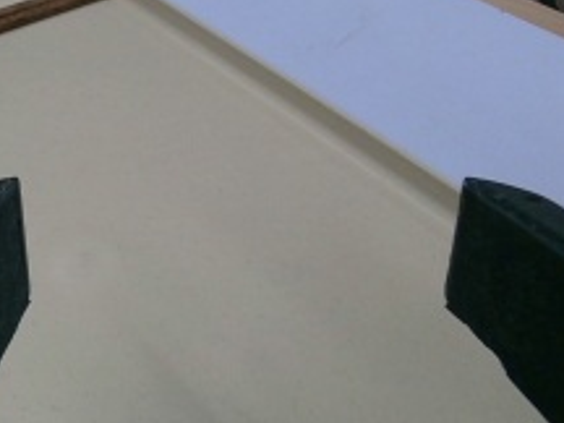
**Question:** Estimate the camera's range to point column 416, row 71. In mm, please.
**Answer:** Around 332 mm.

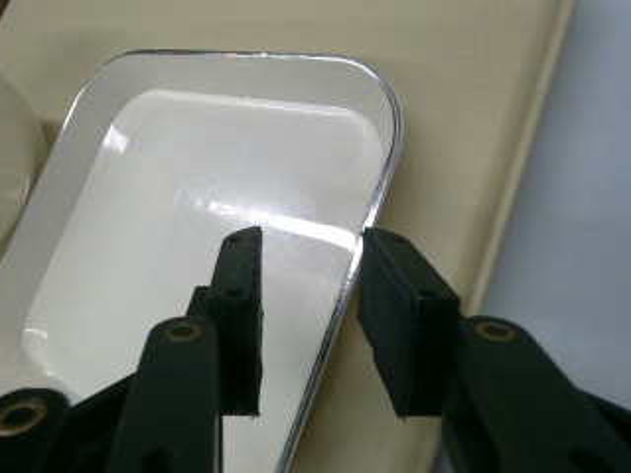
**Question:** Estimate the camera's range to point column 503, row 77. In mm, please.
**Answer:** Around 136 mm.

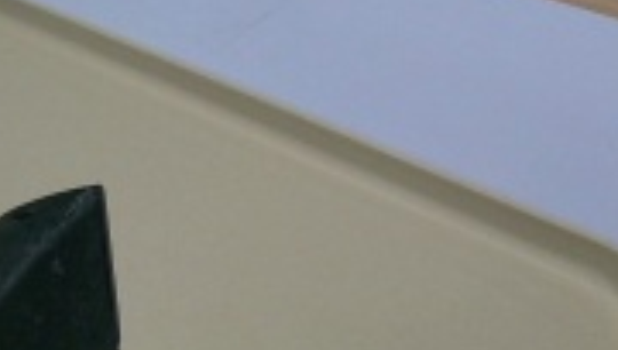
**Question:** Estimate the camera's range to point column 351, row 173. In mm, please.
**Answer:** Around 265 mm.

